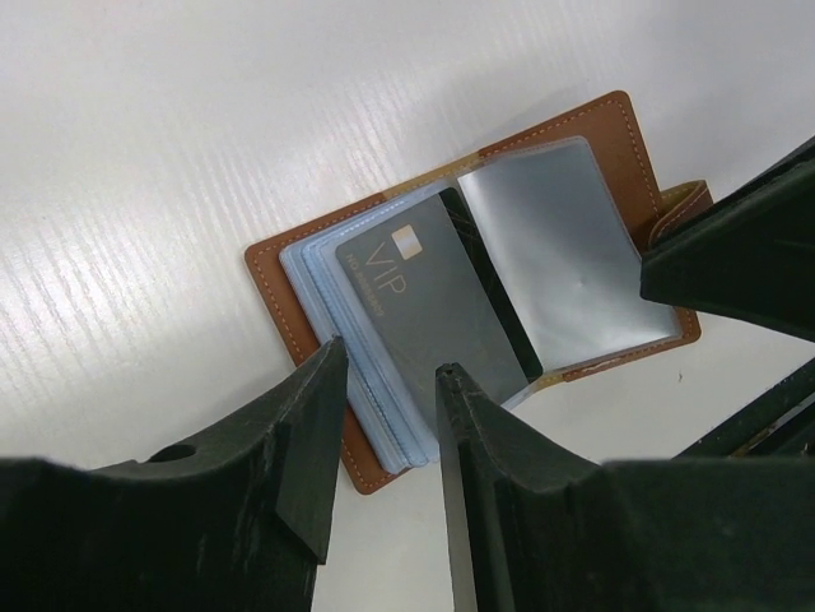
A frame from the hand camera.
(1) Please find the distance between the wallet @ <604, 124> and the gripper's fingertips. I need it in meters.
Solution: roughly 0.120 m
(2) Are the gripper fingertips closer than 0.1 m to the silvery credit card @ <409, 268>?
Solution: yep
